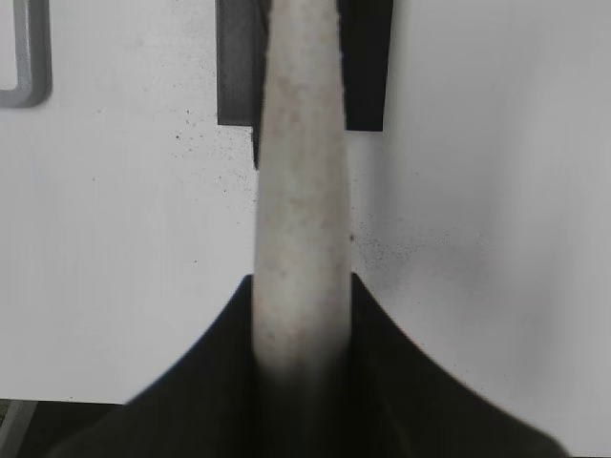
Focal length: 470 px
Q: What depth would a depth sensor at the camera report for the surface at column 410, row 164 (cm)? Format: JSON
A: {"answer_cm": 23.2}
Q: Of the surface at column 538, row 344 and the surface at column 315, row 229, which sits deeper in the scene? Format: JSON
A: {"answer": "surface at column 538, row 344"}
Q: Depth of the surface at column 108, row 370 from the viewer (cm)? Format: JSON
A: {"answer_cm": 26.4}
